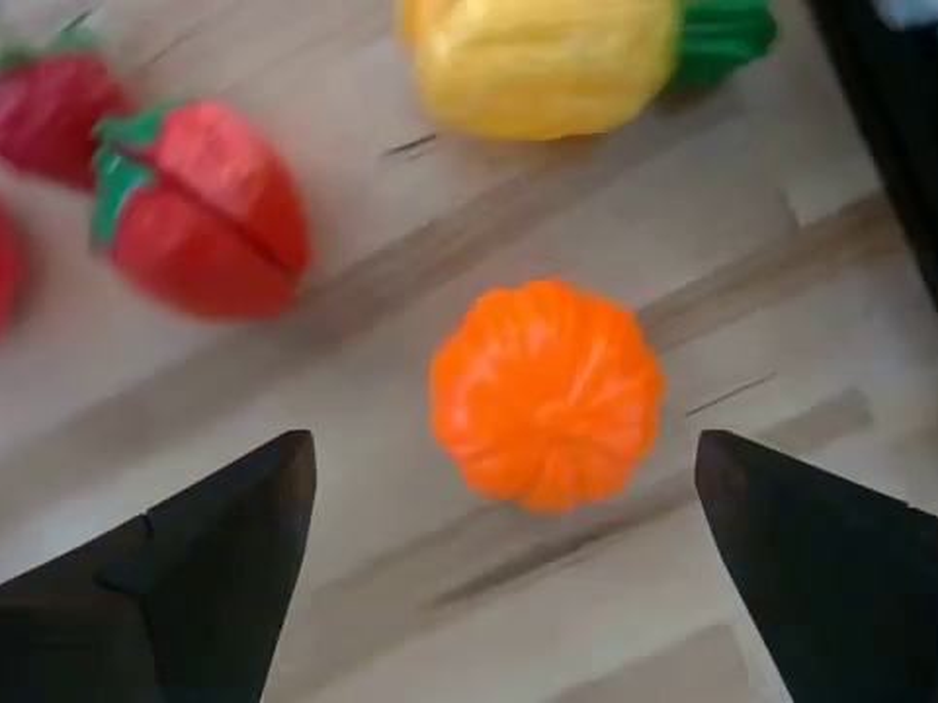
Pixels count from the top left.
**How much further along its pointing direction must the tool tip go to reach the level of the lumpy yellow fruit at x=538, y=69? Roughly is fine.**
Measured along the approach axis, the fingertips are short of the lumpy yellow fruit at x=538, y=69 by 3 centimetres.

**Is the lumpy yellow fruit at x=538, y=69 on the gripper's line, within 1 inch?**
nope

